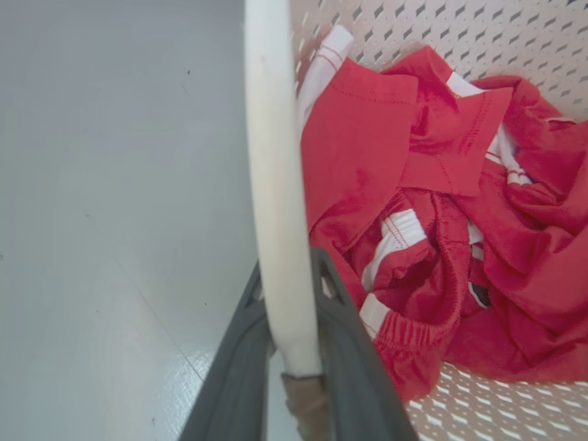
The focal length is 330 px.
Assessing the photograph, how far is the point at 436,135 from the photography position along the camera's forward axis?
7.73 inches

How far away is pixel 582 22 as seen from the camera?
0.607 feet

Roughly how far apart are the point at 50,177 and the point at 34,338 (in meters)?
0.094

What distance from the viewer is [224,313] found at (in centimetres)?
20.2

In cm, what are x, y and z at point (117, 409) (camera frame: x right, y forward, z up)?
(-9.9, 18.2, -10.7)

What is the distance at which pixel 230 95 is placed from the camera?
231 mm

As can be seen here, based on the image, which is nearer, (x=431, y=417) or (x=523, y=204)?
(x=431, y=417)

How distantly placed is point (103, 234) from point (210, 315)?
0.080m

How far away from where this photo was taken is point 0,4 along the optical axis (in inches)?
8.51

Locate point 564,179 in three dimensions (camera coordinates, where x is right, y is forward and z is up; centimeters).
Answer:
(16.9, 19.9, 2.6)

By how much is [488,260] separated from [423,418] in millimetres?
108

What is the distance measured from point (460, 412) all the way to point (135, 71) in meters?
0.273

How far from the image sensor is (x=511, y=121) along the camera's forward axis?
0.223m

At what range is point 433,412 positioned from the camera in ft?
0.474

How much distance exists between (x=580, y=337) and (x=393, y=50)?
19.9 centimetres

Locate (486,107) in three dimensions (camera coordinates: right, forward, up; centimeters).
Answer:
(12.1, 20.5, 7.1)

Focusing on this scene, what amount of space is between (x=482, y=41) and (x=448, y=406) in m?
0.212

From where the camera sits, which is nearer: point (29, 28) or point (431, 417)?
point (431, 417)

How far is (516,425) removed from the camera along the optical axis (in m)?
0.134

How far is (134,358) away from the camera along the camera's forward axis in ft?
0.616
